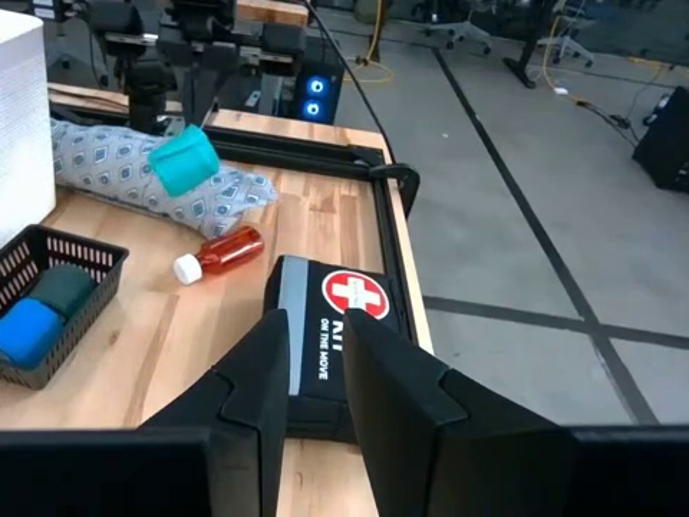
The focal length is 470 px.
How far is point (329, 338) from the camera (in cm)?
39.6
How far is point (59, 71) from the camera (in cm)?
299.2
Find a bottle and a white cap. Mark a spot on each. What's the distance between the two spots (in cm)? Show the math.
Bottle: at (228, 250), depth ≈ 52.7 cm
White cap: at (187, 266), depth ≈ 49.8 cm
Gap in the image plane ≈ 4.4 cm
Depth gap = 52.7 - 49.8 = 2.9 cm
Distance = √(gap in the image plane² + depth gap²) = √(4.4² + 2.9²) = 5.3 cm
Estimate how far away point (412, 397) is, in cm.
6.7
